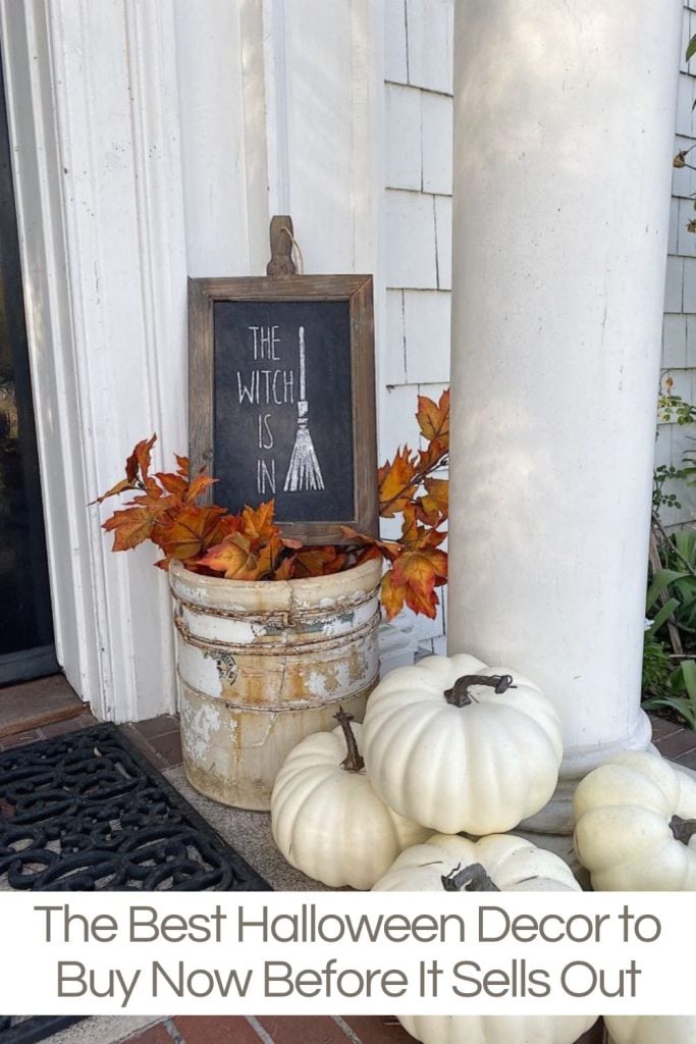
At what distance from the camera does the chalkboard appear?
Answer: 1.89 meters
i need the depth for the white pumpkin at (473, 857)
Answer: 1.36 meters
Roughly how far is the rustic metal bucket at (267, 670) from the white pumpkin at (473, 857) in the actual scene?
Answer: 0.42 meters
